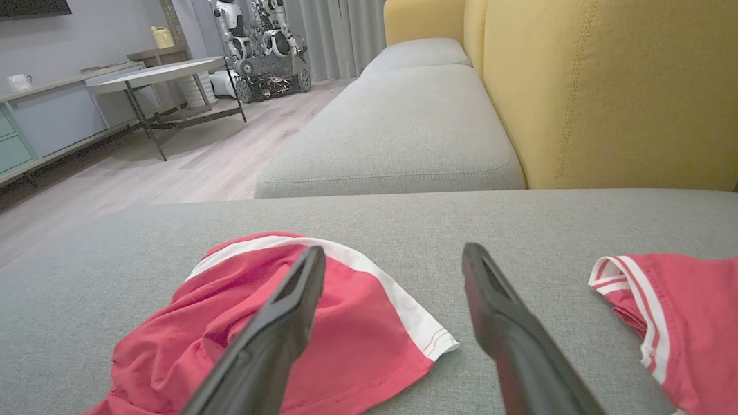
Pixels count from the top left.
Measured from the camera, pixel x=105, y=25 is 283.4 cm away.
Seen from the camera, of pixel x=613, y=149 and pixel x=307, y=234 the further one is pixel x=613, y=149.
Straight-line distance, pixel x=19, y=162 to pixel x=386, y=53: 220.1 cm.
